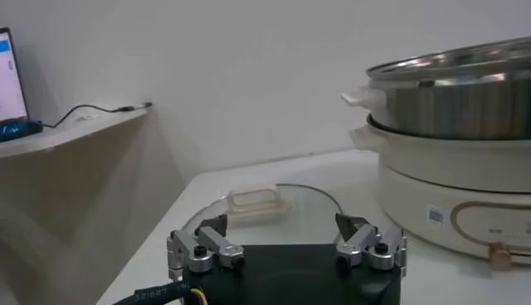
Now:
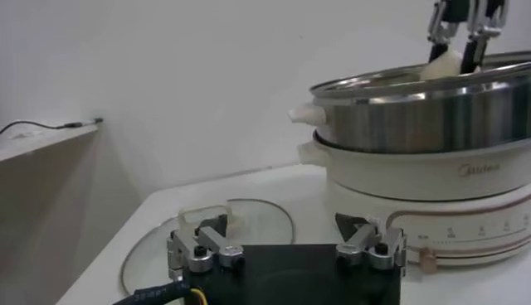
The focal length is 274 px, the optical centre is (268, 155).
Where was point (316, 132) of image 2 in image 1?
[371, 116]
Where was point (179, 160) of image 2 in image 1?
[223, 144]
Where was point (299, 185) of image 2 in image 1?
[345, 172]
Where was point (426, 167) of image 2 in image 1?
[505, 155]
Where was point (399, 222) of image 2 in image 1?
[466, 214]
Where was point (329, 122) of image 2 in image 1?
[390, 106]
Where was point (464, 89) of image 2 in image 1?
out of view
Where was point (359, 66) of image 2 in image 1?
[412, 48]
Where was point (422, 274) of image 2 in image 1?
[492, 271]
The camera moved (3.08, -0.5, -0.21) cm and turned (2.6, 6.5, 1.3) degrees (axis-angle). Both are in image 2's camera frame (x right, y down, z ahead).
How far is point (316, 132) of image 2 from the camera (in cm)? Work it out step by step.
Match in image 1: (371, 116)
Lens distortion: small
Corrected for the turn = (371, 116) rotated by (-2.6, -6.5, -1.3) degrees = (336, 128)
Parallax in x = 336 - 316 = 20 px
Pixels from centre = 336 - 268 = 68 px
Depth = (focal length · move right - pixels from centre · move ahead) / parallax = (274 · 3.08 - 68 · (-0.21)) / 20 = (843.92 - (-14.28)) / 20 = 858.2 / 20 = 42.9 cm
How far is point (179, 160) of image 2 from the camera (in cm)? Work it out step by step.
Match in image 1: (223, 144)
Lens distortion: small
Corrected for the turn = (223, 144) rotated by (-2.6, -6.5, -1.3) degrees = (190, 158)
Parallax in x = 190 - 179 = 11 px
Pixels from centre = 190 - 268 = -78 px
Depth = (focal length · move right - pixels from centre · move ahead) / parallax = (274 · 3.08 - (-78) · (-0.21)) / 11 = (843.92 - 16.38) / 11 = 827.54 / 11 = 75.2 cm
